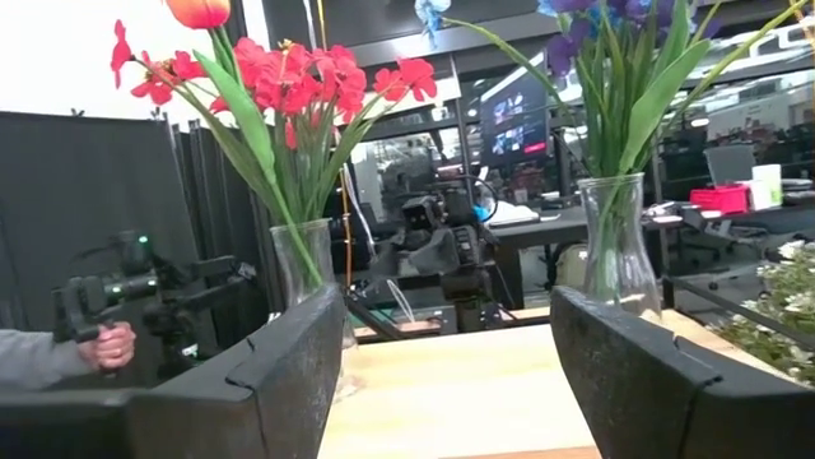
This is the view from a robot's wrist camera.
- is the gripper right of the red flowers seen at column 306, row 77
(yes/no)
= Yes.
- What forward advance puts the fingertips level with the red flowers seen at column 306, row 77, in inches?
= 9.2
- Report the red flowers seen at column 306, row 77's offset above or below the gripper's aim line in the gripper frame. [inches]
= up 2.2
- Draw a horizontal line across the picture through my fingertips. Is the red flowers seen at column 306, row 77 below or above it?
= Above.
